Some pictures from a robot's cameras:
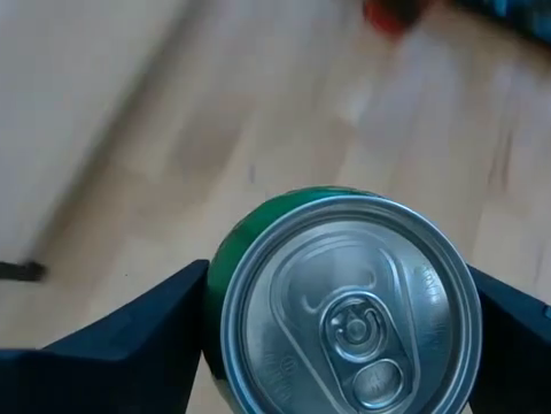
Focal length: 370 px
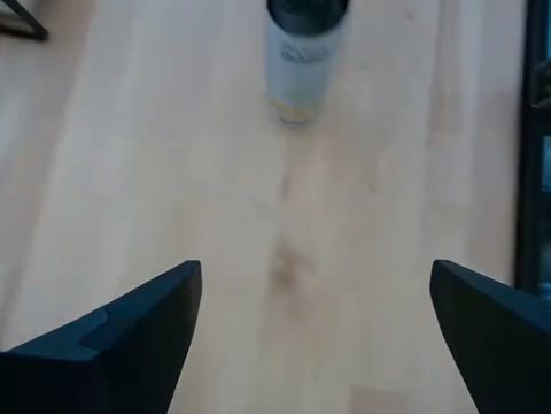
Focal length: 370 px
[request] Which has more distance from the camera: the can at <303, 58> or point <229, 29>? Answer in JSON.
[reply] {"estimate": "point <229, 29>"}
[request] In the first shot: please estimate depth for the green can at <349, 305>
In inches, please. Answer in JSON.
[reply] {"estimate_in": 3.1}
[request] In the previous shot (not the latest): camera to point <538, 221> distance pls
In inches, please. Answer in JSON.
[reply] {"estimate_in": 14.1}
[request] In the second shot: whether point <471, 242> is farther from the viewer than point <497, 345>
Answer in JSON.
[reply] {"estimate": true}
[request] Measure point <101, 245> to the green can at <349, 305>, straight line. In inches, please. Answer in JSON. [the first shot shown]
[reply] {"estimate_in": 10.2}
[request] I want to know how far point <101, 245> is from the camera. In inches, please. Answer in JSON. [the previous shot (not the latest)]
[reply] {"estimate_in": 11.3}
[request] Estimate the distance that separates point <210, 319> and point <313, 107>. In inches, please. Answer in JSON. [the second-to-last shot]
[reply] {"estimate_in": 11.7}
